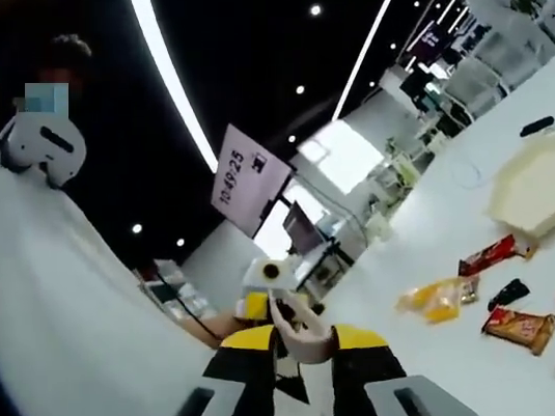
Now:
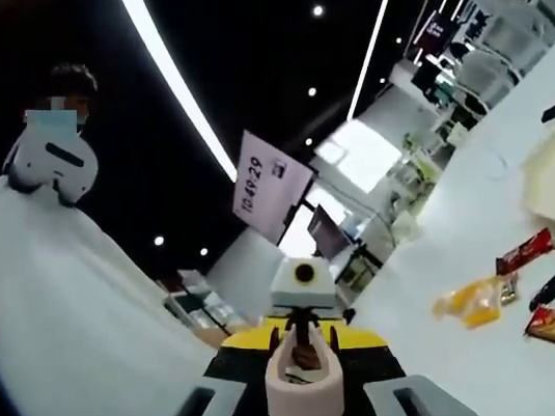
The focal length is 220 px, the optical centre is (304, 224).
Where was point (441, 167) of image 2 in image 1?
[420, 173]
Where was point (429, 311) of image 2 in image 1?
[393, 307]
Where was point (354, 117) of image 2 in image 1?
[339, 118]
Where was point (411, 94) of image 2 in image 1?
[399, 100]
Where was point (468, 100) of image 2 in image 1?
[454, 109]
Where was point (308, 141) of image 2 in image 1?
[291, 138]
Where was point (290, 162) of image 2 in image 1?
[271, 158]
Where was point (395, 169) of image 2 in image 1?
[376, 172]
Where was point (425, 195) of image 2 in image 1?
[403, 199]
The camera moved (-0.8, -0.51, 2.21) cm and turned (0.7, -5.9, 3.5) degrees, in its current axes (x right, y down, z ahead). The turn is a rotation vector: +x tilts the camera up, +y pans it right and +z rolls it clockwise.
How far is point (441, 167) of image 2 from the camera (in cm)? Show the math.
Match in image 1: (420, 173)
Lens distortion: too large to triangulate
Depth ≈ 317.0 cm
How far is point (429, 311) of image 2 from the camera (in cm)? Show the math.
Match in image 1: (393, 307)
Lens distortion: too large to triangulate
Depth ≈ 31.6 cm
